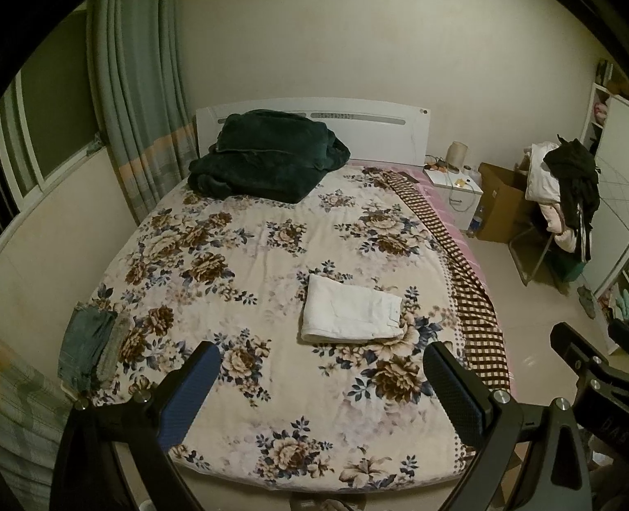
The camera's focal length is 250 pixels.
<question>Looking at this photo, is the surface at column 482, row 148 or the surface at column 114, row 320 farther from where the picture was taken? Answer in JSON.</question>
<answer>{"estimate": "surface at column 482, row 148"}</answer>
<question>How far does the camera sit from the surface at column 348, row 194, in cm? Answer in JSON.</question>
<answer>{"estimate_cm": 136}</answer>
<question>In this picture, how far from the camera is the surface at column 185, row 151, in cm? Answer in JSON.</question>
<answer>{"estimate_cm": 167}</answer>
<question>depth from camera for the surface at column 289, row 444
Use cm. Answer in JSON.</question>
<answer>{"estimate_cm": 52}</answer>
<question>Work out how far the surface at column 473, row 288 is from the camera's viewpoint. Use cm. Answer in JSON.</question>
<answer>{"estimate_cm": 83}</answer>
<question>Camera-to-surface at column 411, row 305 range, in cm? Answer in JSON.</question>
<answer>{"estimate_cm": 80}</answer>
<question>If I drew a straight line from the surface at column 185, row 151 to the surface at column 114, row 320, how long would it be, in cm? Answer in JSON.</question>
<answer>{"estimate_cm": 149}</answer>
